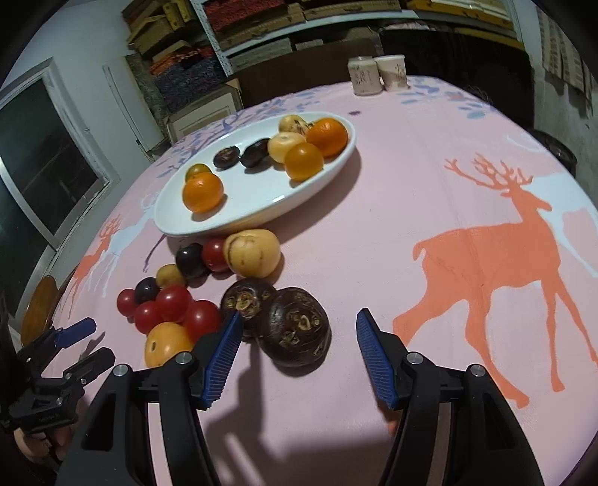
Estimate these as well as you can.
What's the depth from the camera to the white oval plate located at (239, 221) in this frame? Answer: 164 mm.
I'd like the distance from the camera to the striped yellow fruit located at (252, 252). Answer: 146 mm.
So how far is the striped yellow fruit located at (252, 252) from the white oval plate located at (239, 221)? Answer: 32 mm.
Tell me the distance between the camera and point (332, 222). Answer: 184 mm.
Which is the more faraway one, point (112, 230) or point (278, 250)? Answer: Point (112, 230).
